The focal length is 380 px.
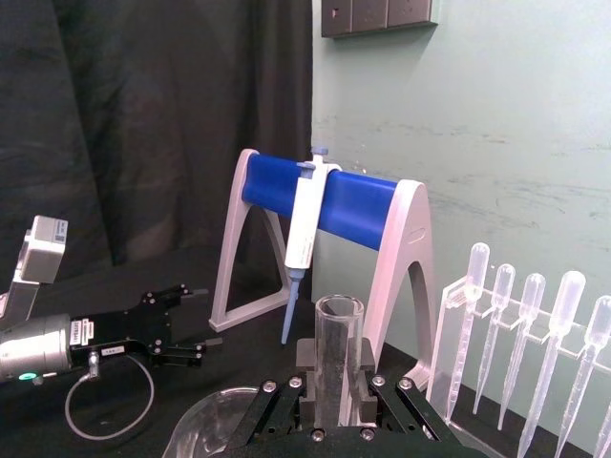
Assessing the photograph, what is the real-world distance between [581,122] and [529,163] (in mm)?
93

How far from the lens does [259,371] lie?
52.1 cm

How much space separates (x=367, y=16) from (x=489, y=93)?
0.284m

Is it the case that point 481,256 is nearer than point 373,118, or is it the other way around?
point 481,256

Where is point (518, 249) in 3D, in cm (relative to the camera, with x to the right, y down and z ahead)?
(39.3, 3.6, 68.6)

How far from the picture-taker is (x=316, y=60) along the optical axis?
90.3 centimetres

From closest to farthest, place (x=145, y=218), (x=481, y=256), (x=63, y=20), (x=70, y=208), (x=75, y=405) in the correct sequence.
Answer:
(x=481, y=256) < (x=75, y=405) < (x=63, y=20) < (x=70, y=208) < (x=145, y=218)

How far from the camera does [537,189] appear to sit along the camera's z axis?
0.635 m

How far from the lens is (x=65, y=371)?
37.4 centimetres

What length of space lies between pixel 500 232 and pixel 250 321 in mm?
487

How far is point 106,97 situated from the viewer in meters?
0.700

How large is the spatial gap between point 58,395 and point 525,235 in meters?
0.759

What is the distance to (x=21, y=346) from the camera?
34.8 centimetres

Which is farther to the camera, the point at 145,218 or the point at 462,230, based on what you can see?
the point at 145,218

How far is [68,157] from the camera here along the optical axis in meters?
0.683

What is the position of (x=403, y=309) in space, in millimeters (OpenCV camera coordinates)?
(245, 199, 933)

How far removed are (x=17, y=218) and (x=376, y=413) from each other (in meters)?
0.757

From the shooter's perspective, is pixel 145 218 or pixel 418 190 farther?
pixel 145 218

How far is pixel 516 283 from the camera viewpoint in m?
0.709

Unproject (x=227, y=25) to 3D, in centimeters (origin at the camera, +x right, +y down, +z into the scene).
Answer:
(-16.0, -42.5, 77.5)

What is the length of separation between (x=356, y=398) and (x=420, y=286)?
300mm

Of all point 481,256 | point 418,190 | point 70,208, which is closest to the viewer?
point 481,256

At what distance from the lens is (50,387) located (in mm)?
476
